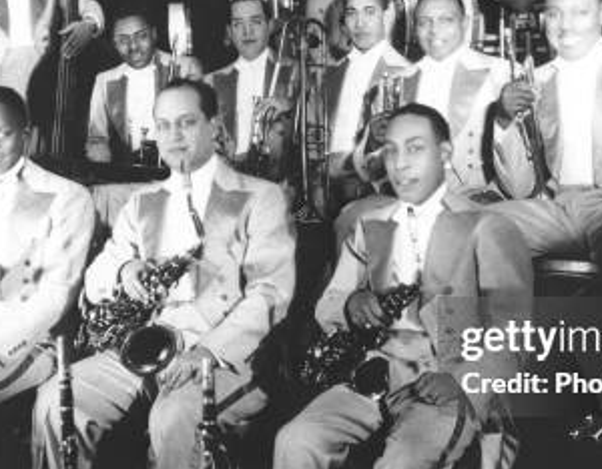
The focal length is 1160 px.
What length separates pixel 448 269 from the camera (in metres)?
3.55

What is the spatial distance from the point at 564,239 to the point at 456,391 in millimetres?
978

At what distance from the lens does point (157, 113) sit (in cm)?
395

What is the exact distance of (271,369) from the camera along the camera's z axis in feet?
12.6

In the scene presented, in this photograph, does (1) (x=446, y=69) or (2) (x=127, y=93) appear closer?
(1) (x=446, y=69)

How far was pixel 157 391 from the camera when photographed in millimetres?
3776

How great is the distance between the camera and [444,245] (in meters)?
3.57

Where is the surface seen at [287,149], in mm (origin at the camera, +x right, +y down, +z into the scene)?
(-59, -392, 5337)

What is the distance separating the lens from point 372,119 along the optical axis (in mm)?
4751

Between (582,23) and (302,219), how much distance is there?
134 centimetres

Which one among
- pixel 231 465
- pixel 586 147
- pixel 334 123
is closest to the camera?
pixel 231 465

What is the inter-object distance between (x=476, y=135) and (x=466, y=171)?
0.16 meters

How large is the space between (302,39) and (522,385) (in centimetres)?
209

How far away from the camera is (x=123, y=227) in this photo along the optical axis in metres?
4.06

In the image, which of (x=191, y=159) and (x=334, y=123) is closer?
(x=191, y=159)

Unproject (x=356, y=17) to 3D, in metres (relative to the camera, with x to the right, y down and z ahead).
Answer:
(0.25, -0.98, 5.21)

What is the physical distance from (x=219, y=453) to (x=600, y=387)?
4.15ft

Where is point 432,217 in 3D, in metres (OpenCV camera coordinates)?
(0.41, -0.05, 3.62)

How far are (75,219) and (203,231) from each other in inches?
20.6

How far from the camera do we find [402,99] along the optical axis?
4.78m

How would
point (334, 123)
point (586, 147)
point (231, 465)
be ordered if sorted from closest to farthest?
point (231, 465)
point (586, 147)
point (334, 123)

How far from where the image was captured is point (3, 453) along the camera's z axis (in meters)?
4.01
